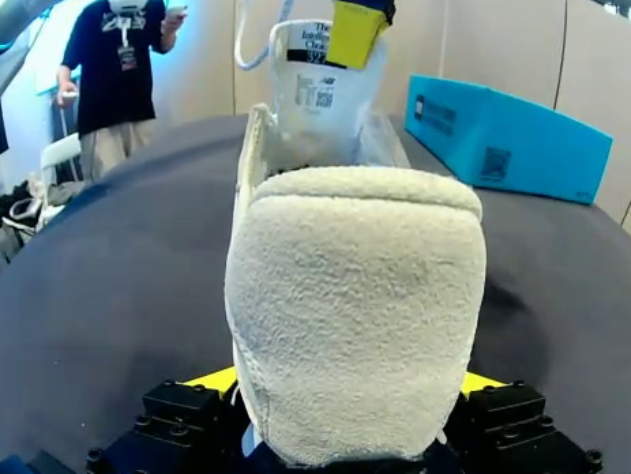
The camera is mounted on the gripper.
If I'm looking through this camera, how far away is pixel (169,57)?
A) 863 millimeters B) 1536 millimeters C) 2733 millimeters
B
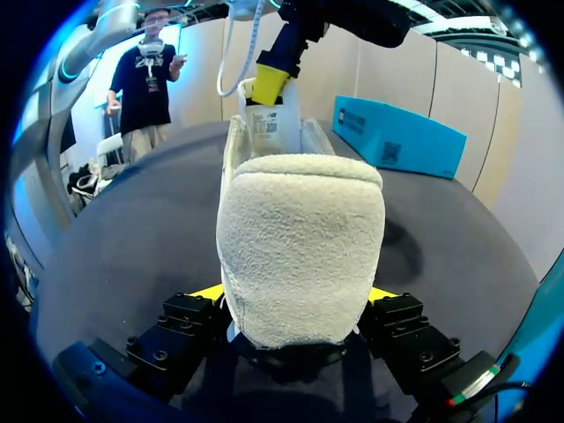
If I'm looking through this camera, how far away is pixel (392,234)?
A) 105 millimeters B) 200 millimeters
B
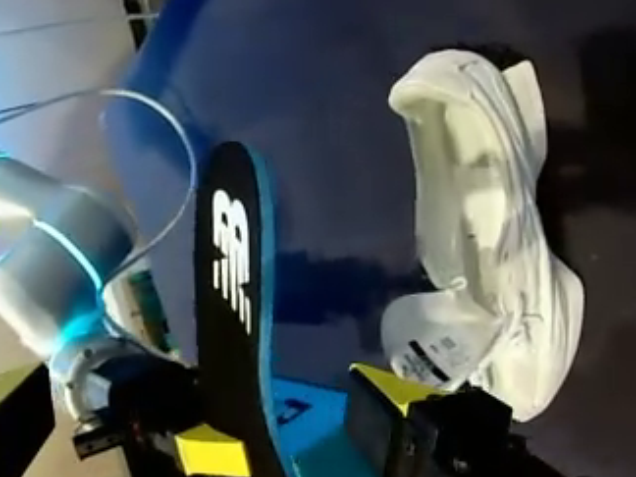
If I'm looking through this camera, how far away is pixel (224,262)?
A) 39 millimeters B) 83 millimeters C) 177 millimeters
C
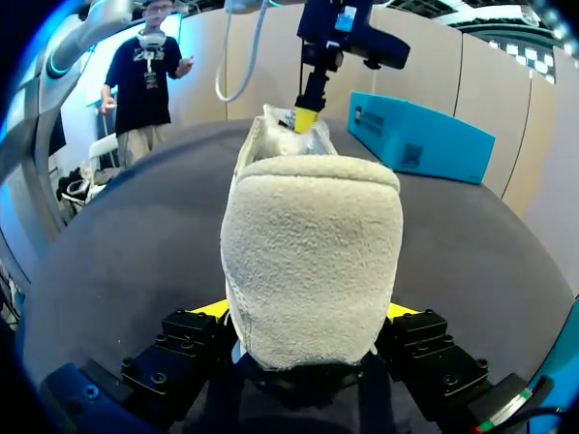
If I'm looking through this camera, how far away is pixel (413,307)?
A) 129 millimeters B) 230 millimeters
A
